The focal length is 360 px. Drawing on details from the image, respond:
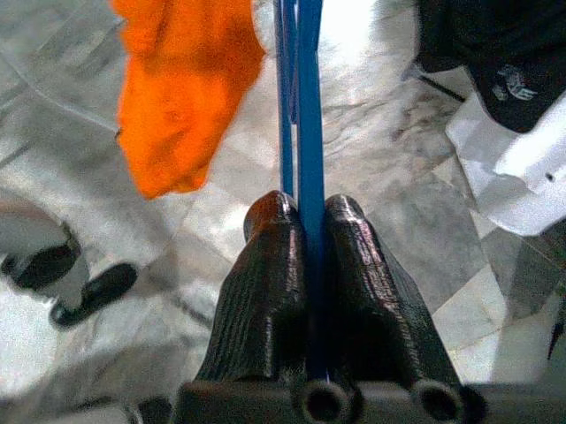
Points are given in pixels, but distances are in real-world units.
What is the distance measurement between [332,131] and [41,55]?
84.3cm

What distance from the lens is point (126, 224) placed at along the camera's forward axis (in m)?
0.835

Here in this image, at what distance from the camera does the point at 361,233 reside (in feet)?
0.241

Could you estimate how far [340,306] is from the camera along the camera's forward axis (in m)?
0.064

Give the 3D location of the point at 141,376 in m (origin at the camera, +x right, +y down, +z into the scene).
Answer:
(-0.286, 0.340, 0.713)

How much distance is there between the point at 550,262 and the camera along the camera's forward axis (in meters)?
0.979

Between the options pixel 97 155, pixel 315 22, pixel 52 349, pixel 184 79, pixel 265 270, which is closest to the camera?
pixel 265 270

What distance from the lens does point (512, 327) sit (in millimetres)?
893

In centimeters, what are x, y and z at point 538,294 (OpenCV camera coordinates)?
(66.5, 23.0, 93.8)

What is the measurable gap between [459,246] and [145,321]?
800 mm

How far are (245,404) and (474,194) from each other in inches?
42.43

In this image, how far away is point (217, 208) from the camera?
0.887 m

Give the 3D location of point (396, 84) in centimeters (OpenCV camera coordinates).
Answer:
(36.1, -39.7, 115.4)

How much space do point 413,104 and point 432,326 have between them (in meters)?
1.186

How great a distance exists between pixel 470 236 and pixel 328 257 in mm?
1027

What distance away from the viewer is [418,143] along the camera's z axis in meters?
1.070

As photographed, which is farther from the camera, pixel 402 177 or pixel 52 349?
pixel 402 177

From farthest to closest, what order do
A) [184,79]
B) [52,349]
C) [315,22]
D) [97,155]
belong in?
1. [97,155]
2. [52,349]
3. [184,79]
4. [315,22]

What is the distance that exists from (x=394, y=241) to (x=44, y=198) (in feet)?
2.827

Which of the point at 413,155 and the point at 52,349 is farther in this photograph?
the point at 413,155

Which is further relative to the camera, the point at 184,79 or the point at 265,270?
the point at 184,79

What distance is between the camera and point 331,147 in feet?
3.339

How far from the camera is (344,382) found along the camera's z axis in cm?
6.4
